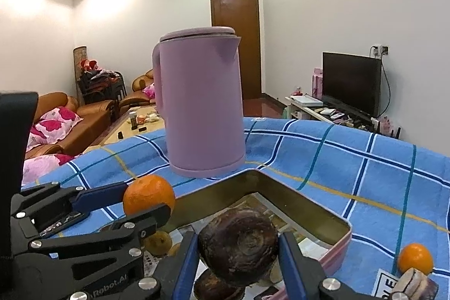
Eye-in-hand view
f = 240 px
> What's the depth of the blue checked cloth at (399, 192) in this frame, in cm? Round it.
The blue checked cloth at (399, 192) sits about 28 centimeters away.
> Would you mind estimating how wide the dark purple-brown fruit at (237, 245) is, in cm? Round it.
4 centimeters
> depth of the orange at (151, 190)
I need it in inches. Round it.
Depth: 7 inches.
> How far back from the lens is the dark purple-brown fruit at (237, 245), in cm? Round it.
Close to 11 centimeters.
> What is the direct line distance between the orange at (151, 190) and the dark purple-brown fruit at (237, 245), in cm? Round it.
approx 10 centimeters
